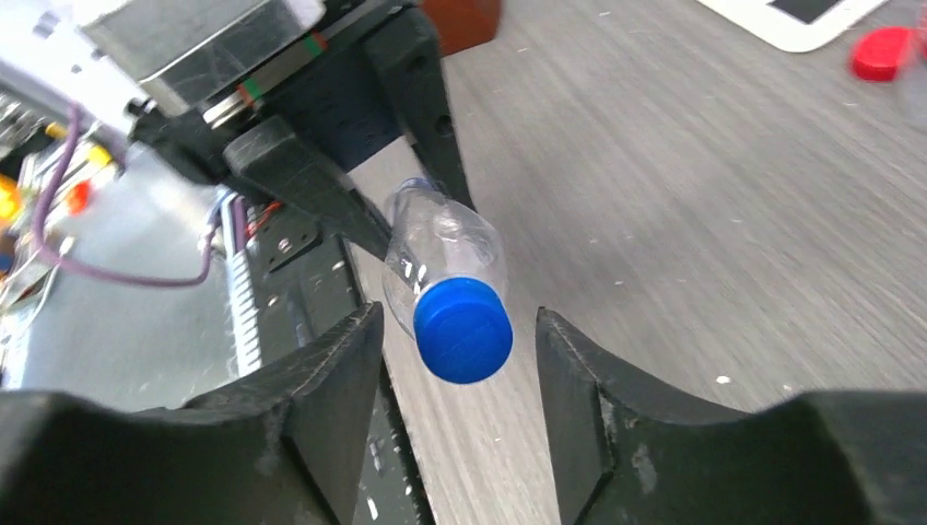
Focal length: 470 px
Were this image turned on its side counterclockwise, would the red cap at (880, 57) be shown below or above the blue cap at (465, 338)?
Above.

Compared with the red cap at (880, 57), does the blue cap at (465, 338) need the focus ring turned more toward infinity?
No.

Rotating the picture 90 degrees counterclockwise, which would sit farther right, the blue cap at (465, 338) or the bottle at (445, 259)?
The blue cap.

Which direction, left or right as seen in the image, should the bottle at (445, 259) be nudged to get it farther from the red cap at (880, 57)?
Left.

